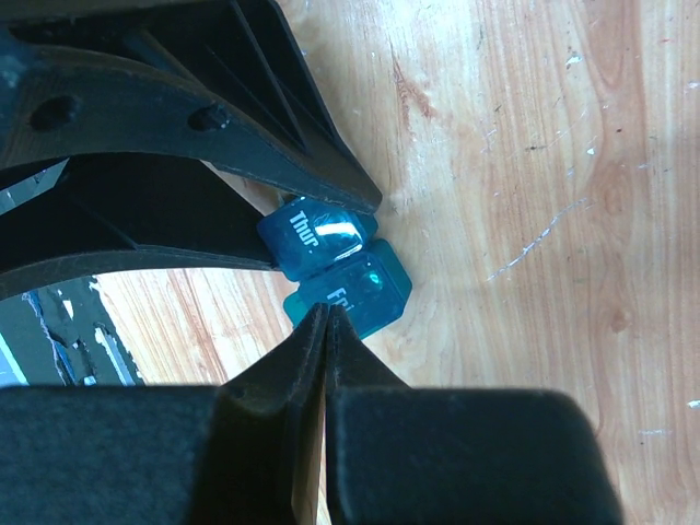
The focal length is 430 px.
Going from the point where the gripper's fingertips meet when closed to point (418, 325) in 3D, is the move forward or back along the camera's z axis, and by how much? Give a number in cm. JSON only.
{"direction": "forward", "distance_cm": 3.7}

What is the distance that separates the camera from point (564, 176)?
145 millimetres

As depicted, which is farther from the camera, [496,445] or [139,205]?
[139,205]

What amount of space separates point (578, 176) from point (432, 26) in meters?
0.07

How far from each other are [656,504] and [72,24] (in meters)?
0.25

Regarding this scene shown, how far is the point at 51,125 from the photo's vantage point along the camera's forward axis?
0.07 metres

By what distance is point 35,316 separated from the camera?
11.08 inches

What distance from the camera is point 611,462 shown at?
0.18 meters

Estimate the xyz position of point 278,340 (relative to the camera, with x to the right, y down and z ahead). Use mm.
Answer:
(-35, 41, 217)

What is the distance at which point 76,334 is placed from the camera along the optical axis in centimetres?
27.6

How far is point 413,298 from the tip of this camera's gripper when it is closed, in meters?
0.05

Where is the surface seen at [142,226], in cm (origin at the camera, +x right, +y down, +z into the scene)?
(-6.5, -1.0, 13.5)

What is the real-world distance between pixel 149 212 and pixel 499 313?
13.6cm

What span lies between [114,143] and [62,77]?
21mm

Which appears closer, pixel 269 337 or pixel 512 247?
pixel 512 247

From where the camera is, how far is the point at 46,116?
0.07m

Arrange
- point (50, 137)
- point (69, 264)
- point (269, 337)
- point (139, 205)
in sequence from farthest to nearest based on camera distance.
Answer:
1. point (269, 337)
2. point (139, 205)
3. point (69, 264)
4. point (50, 137)

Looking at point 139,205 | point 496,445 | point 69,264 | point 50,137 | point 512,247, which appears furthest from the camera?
point 512,247

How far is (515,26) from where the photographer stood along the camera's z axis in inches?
5.29

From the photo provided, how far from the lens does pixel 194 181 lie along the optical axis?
16.2cm

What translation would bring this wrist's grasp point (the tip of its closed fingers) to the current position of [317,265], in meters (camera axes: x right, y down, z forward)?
(-0.005, -0.017, 0.015)

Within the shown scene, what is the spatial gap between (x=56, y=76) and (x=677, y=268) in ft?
0.58

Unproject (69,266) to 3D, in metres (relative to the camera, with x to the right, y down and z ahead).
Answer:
(-0.079, 0.002, 0.120)

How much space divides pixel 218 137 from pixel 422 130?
3.25 inches

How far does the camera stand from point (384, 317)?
162 millimetres

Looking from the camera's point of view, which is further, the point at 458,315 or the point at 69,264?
the point at 458,315

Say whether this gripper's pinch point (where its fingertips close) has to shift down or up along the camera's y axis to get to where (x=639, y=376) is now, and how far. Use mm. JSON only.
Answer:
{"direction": "down", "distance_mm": 25}
